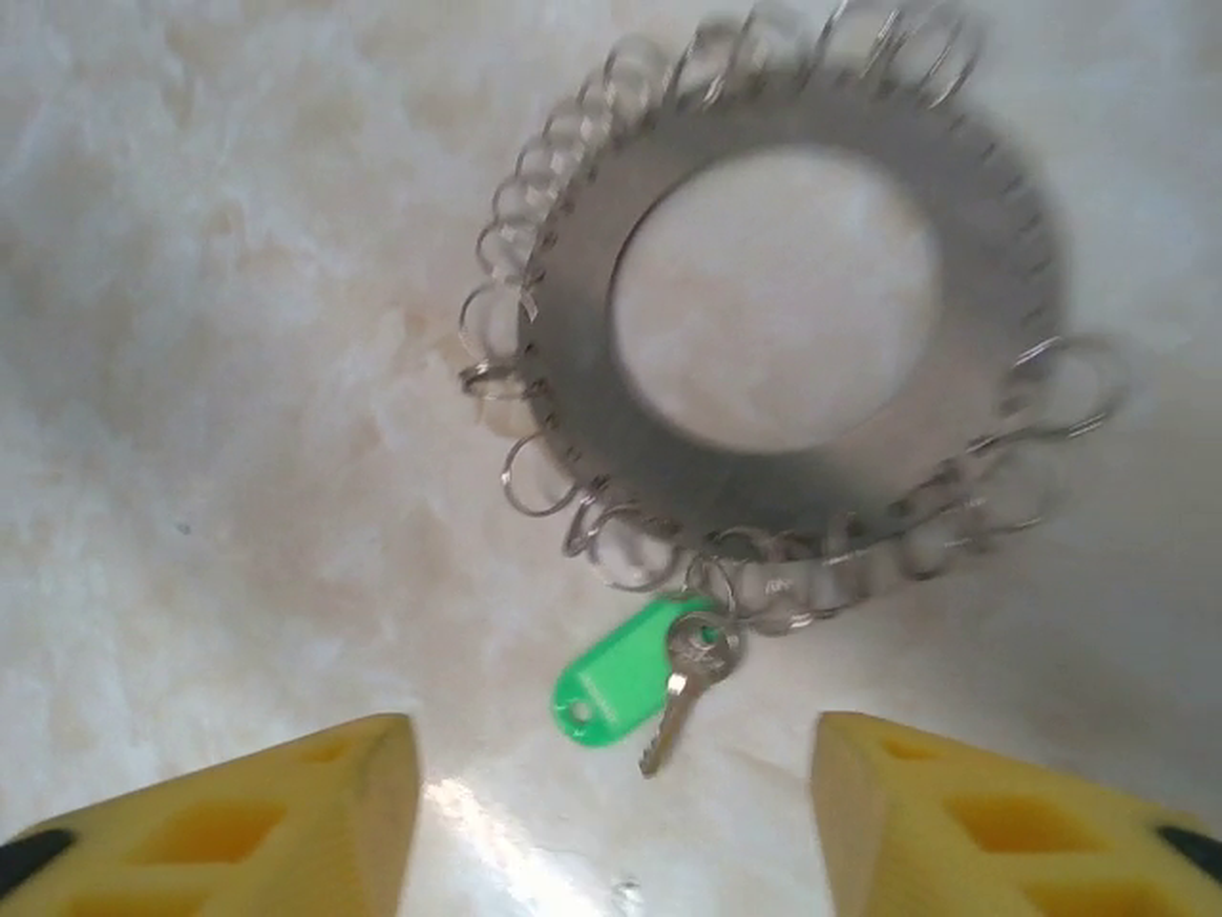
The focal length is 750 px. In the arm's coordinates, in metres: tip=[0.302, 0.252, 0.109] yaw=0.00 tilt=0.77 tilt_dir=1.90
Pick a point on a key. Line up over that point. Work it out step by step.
Key: at (682, 703)
Going straight down, the gripper lands at: (733, 711)
Error right in the image ≈ -0.012 m
Error up in the image ≈ 0.002 m
Image right, in the arm's axes = (cos(yaw), sin(yaw)) = (cos(0.00), sin(0.00)) = (1.000, 0.000)
Image up, in the arm's axes = (-sin(yaw), cos(yaw)) = (0.000, 1.000)
Move = error right · image right + error up · image up = -0.012 · (1.000, 0.000) + 0.002 · (0.000, 1.000) = (-0.012, 0.002) m
Goal = tip + move = (0.302, 0.252) + (-0.012, 0.002) = (0.290, 0.254) m
Distance to move = √((-0.012)² + 0.002²) = 0.012 m
Lined up before the move (within 0.02 m)? 0.012 < 0.02, so yes
